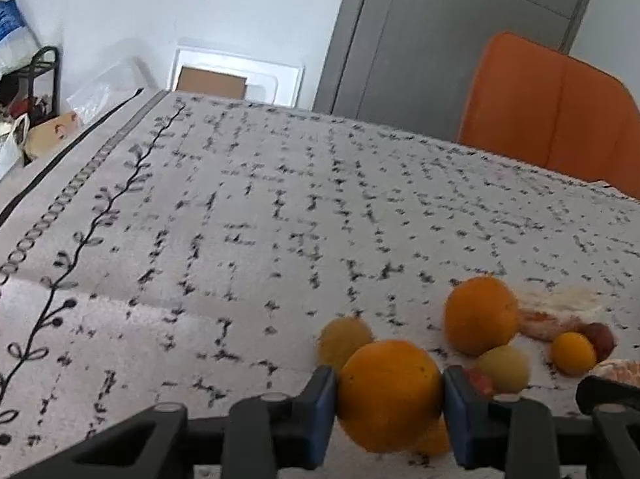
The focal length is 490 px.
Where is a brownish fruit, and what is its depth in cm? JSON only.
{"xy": [344, 337], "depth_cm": 20.5}
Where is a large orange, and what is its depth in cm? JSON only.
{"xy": [391, 396], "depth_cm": 13.1}
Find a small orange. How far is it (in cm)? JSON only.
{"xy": [572, 351], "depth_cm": 25.1}
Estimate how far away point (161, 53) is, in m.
1.444
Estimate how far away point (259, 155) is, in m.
0.372
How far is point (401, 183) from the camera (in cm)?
40.4
